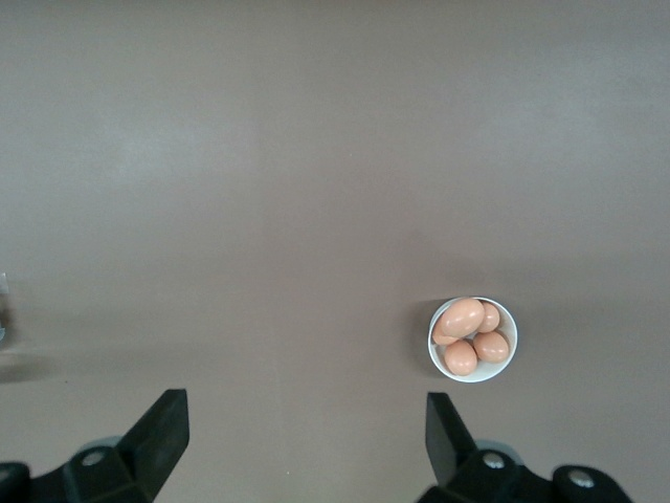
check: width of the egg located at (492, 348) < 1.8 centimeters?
No.
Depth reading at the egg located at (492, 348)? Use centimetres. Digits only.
53.5
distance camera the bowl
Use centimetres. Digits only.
55.0
